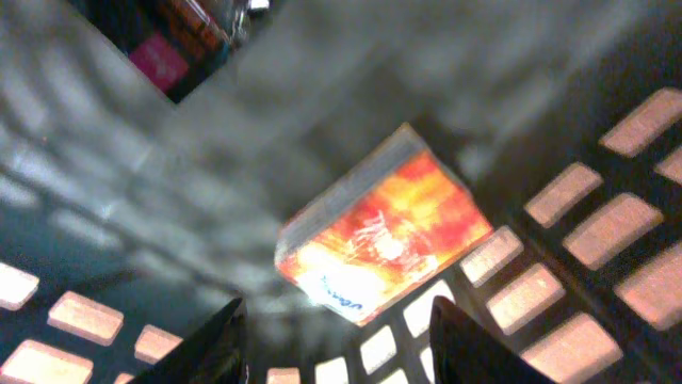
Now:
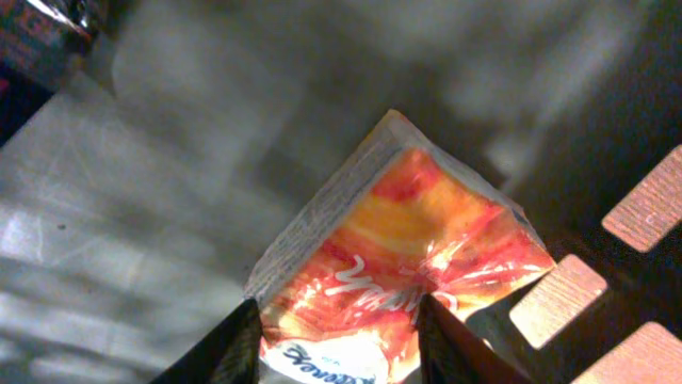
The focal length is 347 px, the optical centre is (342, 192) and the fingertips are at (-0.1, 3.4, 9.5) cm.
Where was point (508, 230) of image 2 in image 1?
[468, 206]
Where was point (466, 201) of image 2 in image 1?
[447, 184]
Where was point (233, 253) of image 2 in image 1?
[282, 199]
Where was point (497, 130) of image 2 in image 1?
[470, 141]
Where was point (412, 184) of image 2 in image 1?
[420, 169]
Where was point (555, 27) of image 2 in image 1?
[519, 75]
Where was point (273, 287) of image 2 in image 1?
[314, 228]
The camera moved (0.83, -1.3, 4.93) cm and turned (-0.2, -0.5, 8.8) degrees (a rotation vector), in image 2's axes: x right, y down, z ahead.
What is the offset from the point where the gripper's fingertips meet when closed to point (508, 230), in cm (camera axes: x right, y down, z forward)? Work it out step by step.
Same point in image 1: (468, 206)
Lens distortion: small
With the camera's turn undone = (468, 206) rotated by (0.2, 0.5, -8.8) degrees = (472, 185)
Parallax in y = 185 - 230 = -45 px
Pixels from centre = 185 - 192 = -7 px
Depth = (focal length * move down - pixels from centre * move ahead) / parallax = (347 * (-1.3) - (-7) * 4.93) / (-45) = (-451.1 - (-34.51)) / (-45) = -416.59 / (-45) = 9.3 cm
Right of the camera = (x - centre x) * depth / focal length = (508 - 342) * 9.3 / 347 = 4.4 cm
Down from the camera = (y - centre y) * depth / focal length = (230 - 192) * 9.3 / 347 = 1.0 cm
From the fingertips = (right, down, depth) - fingertips = (4.4, 1.0, 9.3) - (-0.1, 3.4, 9.5) = (4.5, -2.4, -0.2) cm
Between the fingers? no
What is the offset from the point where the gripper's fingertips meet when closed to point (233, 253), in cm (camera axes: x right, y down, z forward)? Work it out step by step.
Same point in image 1: (282, 199)
Lens distortion: small
With the camera's turn undone = (282, 199) rotated by (0.2, 0.5, -8.8) degrees = (287, 207)
Parallax in x = 287 - 233 = 54 px
Pixels from centre = 287 - 342 = -55 px
Depth = (focal length * move right - pixels from centre * move ahead) / parallax = (347 * 0.83 - (-55) * 4.93) / 54 = (288.01 - (-271.15)) / 54 = 559.16 / 54 = 10.4 cm
Right of the camera = (x - centre x) * depth / focal length = (233 - 342) * 10.4 / 347 = -3.3 cm
Down from the camera = (y - centre y) * depth / focal length = (253 - 192) * 10.4 / 347 = 1.8 cm
From the fingertips = (right, down, depth) - fingertips = (-3.3, 1.8, 10.4) - (-0.1, 3.4, 9.5) = (-3.2, -1.6, 0.9) cm
Between the fingers? maybe
